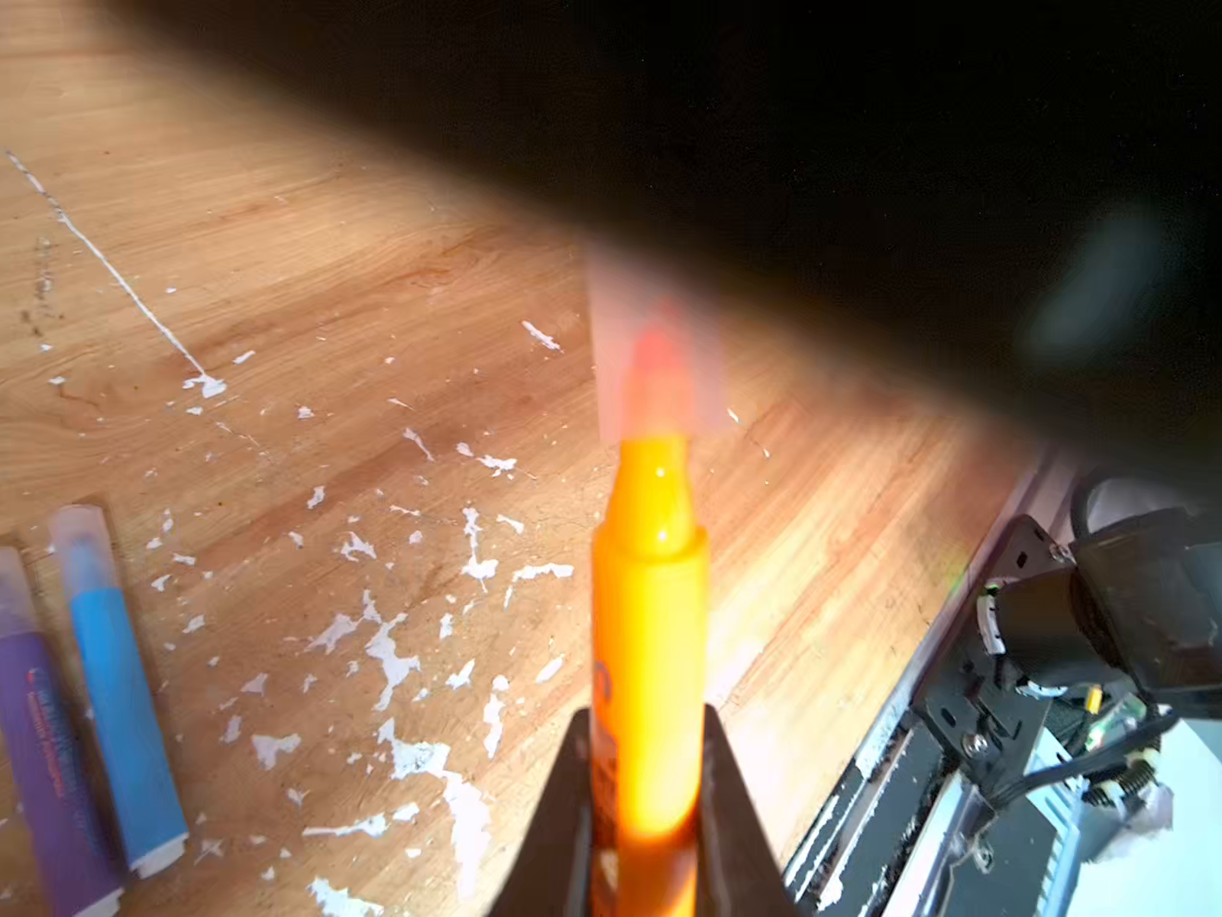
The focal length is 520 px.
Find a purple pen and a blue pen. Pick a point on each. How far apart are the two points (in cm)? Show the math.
Purple pen: at (79, 867), depth ≈ 17.0 cm
Blue pen: at (130, 740), depth ≈ 18.7 cm
Gap in the image plane ≈ 3.0 cm
Depth gap = 18.7 - 17.0 = 1.7 cm
Total distance = √(gap in the image plane² + depth gap²) = √(3.0² + 1.7²) = 3.4 cm
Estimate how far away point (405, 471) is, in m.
0.271
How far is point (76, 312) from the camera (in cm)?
25.3
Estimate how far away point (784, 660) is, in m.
0.293
